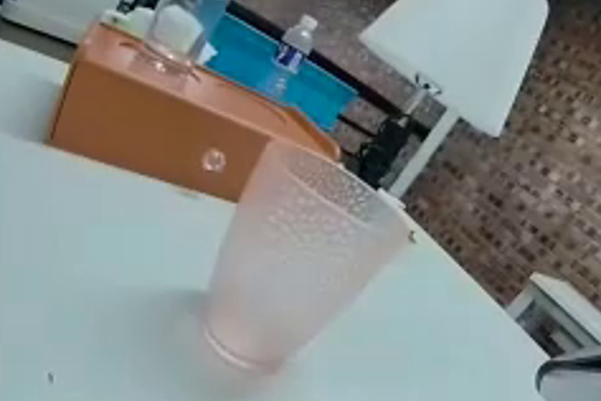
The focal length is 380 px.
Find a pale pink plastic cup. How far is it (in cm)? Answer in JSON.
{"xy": [292, 257], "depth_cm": 15.1}
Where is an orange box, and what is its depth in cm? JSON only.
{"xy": [161, 123], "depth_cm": 27.0}
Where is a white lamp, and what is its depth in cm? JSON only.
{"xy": [447, 57], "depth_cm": 37.7}
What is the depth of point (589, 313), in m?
1.285
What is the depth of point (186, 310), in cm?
19.4
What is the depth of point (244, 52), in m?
0.773
